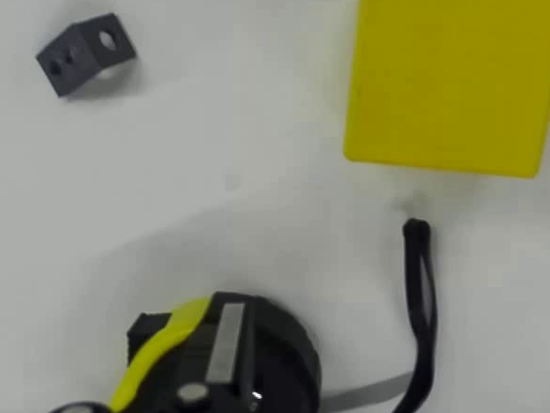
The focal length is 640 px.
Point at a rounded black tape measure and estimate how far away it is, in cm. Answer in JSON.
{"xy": [285, 343], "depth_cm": 21.4}
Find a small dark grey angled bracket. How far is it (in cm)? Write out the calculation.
Position in the image: (86, 54)
Opposite edges: (45, 73), (123, 30)
Size in the image = √((123 − 45)² + (73 − 30)²) = 89 px
True size ≈ 3.0 cm
Distance = focal length × true size ÷ size in the image = 640 × 3.0 ÷ 89 = 21.6 cm
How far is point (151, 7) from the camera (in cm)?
20.4
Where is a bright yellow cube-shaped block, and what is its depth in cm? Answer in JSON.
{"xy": [461, 65], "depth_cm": 15.4}
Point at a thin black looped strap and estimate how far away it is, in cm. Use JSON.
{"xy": [424, 362], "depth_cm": 22.9}
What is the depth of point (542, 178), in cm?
20.9
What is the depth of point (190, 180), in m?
0.221
